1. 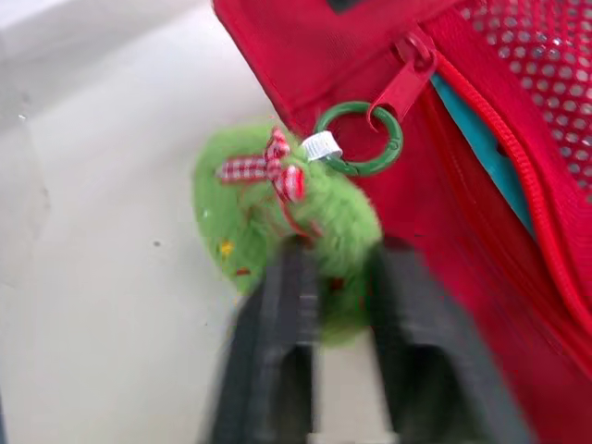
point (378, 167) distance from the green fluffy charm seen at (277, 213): 2.9 cm
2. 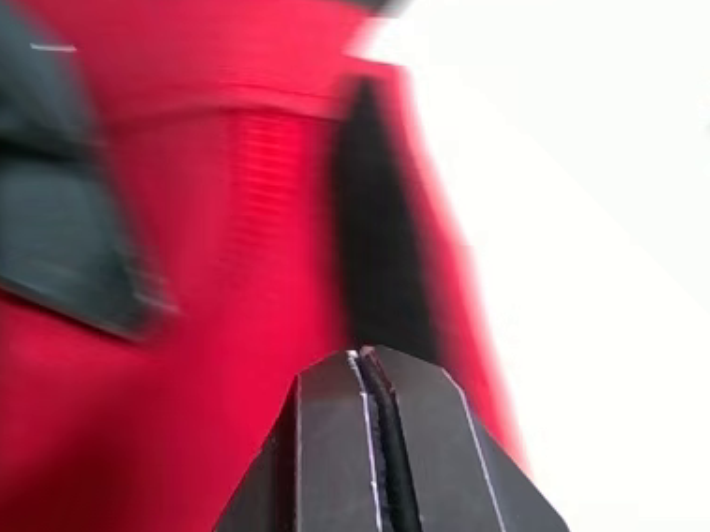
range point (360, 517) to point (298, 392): 1.8 cm
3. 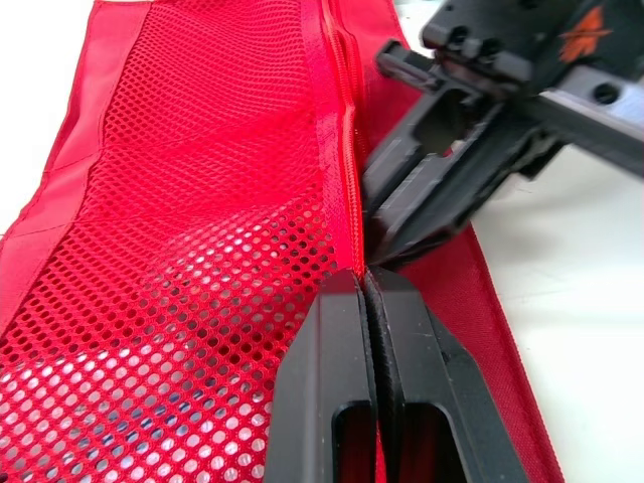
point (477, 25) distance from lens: 10.3 cm
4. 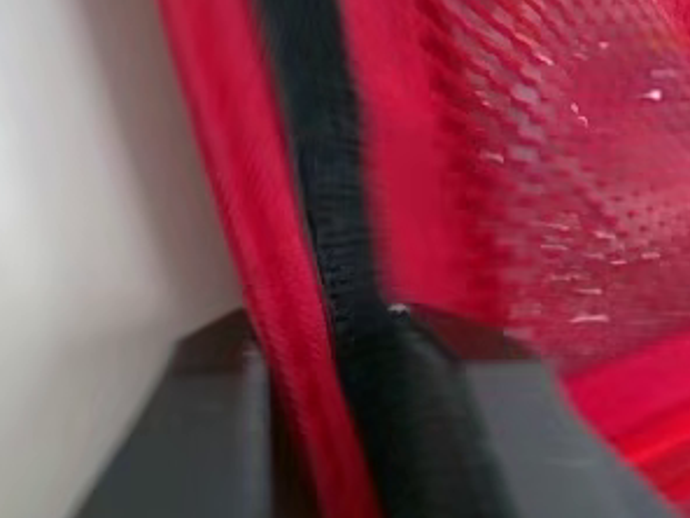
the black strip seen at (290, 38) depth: 9.6 cm
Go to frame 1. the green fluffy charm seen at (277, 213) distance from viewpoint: 9.3 cm
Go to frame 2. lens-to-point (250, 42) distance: 10.4 cm
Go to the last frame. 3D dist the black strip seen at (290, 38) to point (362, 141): 1.4 cm
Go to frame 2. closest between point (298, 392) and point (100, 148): point (298, 392)
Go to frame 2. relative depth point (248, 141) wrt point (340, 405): 3.4 cm
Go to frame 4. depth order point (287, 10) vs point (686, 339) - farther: point (686, 339)
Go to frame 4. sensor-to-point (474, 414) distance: 7.1 cm
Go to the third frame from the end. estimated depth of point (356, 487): 6.3 cm
